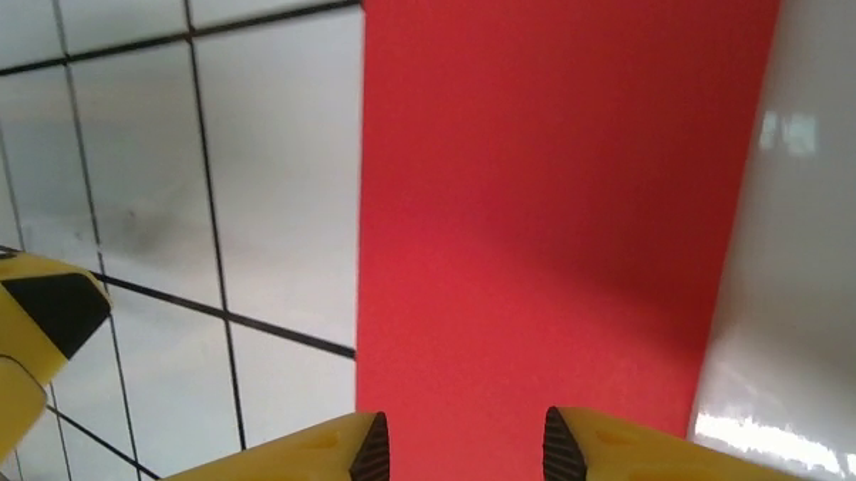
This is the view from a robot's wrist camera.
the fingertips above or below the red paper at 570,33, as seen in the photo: below
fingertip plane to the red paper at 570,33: 2.0 in
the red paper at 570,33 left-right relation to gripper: right
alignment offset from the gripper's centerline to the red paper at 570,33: 0.8 in to the right, then 2.3 in up
